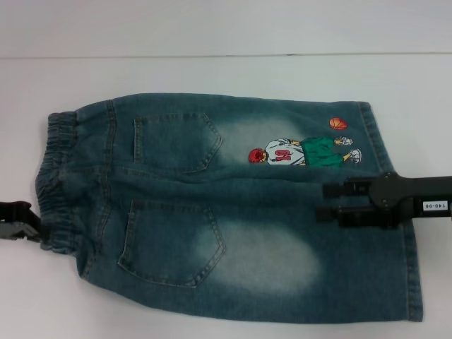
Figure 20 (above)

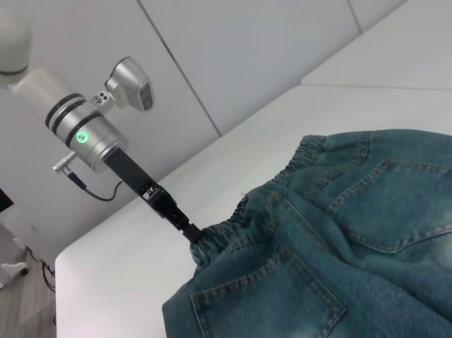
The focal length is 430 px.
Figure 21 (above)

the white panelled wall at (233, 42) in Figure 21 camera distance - 829mm
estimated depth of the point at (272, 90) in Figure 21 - 896mm
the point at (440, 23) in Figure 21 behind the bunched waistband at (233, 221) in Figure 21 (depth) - 229mm
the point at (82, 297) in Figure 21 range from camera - 612mm
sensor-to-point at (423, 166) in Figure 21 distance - 458mm
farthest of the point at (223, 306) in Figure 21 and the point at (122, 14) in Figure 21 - the point at (122, 14) in Figure 21
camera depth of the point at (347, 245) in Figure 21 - 416mm
